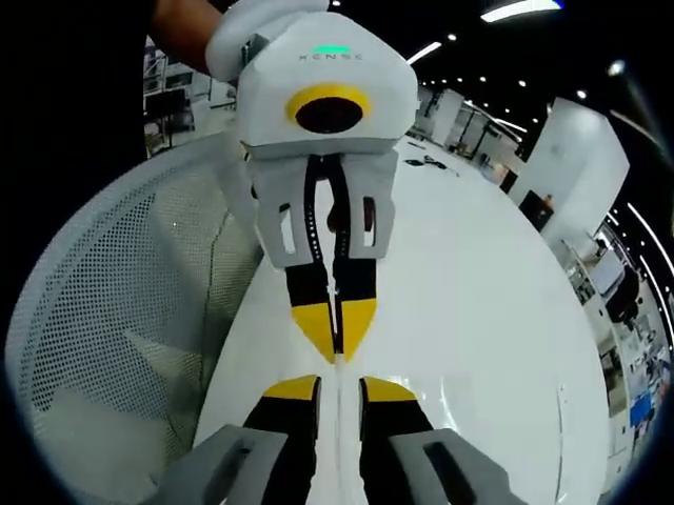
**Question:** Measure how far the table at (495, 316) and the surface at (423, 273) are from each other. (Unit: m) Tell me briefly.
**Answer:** Roughly 0.161 metres.

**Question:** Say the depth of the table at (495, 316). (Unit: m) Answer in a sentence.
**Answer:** The depth is 0.312 metres.

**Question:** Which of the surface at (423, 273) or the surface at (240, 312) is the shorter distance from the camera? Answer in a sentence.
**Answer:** The surface at (240, 312) is the nearer one.

